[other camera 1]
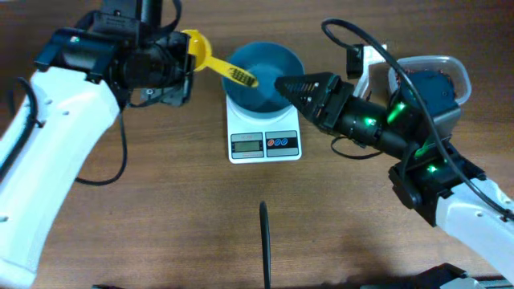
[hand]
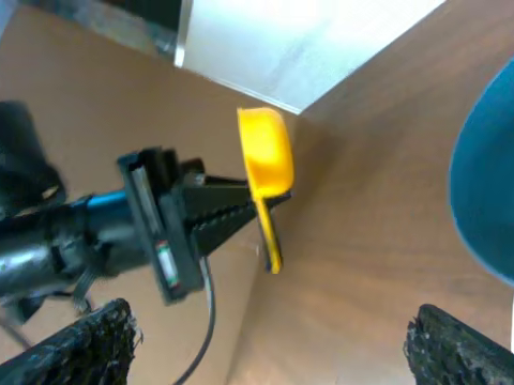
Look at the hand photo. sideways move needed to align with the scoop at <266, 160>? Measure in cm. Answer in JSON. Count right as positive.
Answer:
{"right_cm": -0.7}
